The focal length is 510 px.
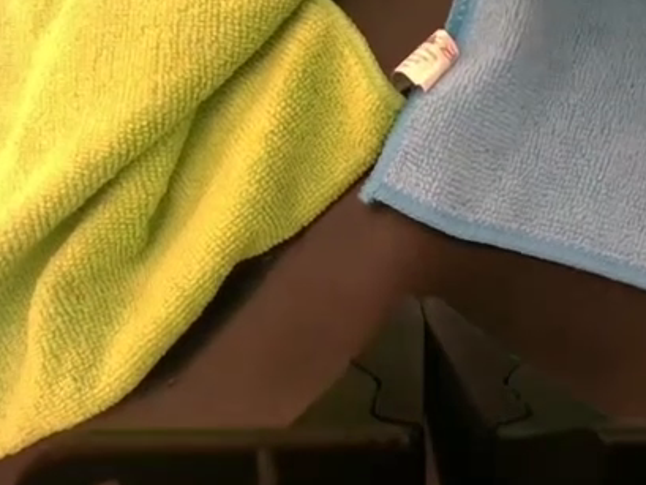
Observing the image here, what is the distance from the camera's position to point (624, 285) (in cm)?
15.7

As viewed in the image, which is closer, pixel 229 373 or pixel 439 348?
pixel 439 348

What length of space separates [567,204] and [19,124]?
0.184m

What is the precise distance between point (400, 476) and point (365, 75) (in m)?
0.147

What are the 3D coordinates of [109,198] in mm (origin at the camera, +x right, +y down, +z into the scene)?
(-68, -14, 170)

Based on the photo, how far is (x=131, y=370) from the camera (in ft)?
0.544

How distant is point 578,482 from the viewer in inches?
1.55

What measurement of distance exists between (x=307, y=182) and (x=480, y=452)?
0.122 metres

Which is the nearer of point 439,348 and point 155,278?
point 439,348

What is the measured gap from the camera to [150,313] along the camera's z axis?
166mm

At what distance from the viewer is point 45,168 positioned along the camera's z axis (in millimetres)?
169

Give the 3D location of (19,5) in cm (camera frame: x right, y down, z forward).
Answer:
(-11.3, -8.9, 20.1)

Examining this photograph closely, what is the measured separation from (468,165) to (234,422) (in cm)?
11.9

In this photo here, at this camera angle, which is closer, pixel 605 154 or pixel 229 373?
pixel 605 154

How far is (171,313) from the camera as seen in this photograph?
0.164m

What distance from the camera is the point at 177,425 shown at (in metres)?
0.189

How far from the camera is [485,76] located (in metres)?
0.165

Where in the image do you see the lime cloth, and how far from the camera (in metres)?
(71,184), 0.163 metres
